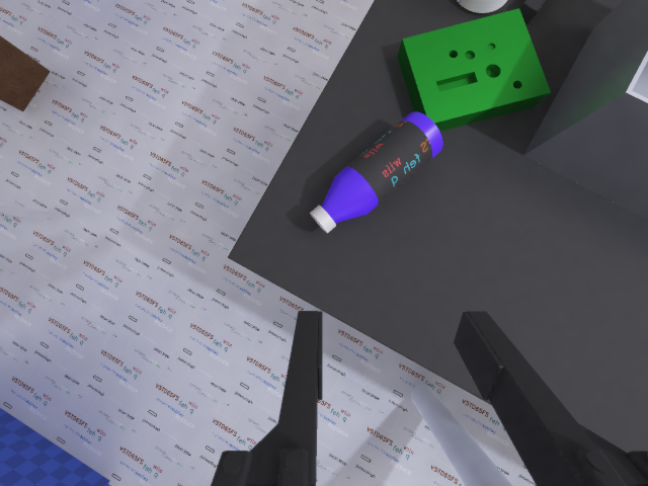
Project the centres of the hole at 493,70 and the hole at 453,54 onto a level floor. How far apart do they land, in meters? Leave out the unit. 0.049
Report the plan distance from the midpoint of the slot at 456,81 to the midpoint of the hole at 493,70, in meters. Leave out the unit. 0.043
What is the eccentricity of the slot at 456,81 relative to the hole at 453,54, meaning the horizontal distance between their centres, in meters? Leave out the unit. 0.035
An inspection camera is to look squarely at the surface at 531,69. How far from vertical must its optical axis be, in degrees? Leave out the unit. 0
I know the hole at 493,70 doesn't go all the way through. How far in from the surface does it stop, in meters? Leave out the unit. 0.010
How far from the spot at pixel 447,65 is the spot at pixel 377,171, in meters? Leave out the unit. 0.164
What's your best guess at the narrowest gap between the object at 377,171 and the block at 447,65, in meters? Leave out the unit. 0.012
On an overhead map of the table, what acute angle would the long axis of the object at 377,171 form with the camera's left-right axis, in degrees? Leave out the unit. 41
